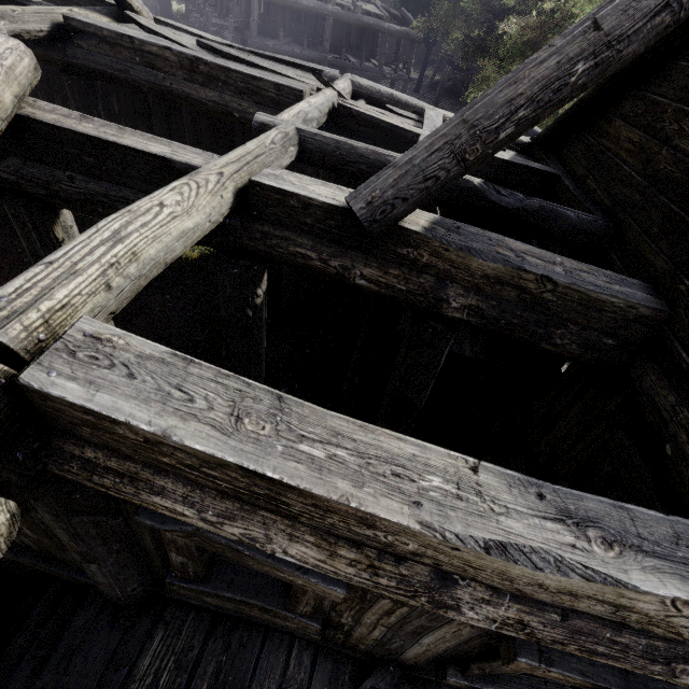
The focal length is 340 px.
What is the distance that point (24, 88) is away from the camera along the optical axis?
3199 millimetres

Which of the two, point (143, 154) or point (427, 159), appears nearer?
point (427, 159)

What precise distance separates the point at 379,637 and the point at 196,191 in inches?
154

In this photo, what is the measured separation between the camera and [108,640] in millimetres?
3070

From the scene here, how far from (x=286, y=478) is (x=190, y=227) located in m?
2.00

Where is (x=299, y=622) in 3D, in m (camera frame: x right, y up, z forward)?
(-0.37, -2.30, 2.85)

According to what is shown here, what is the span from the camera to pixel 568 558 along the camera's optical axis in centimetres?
147

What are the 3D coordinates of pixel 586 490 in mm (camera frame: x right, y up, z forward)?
(2664, -1608, 3797)

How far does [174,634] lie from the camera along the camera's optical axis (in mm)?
3215

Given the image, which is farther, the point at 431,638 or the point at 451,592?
the point at 431,638

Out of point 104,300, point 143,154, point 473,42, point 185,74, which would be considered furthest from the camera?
point 473,42

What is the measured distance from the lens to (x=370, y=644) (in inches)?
120

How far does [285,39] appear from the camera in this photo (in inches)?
856

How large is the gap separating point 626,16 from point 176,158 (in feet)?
12.1

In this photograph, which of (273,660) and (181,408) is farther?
(273,660)

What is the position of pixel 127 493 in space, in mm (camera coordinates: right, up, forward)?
(-1076, -739, 1708)

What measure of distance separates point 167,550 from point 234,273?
2.59 m

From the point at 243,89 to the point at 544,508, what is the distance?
744 cm

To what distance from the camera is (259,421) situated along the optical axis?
153cm

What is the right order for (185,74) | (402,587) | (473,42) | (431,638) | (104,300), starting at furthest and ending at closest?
(473,42) > (185,74) > (431,638) > (104,300) > (402,587)

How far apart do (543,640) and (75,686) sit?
3680 millimetres

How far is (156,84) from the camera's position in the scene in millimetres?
6258

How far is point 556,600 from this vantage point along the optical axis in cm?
162
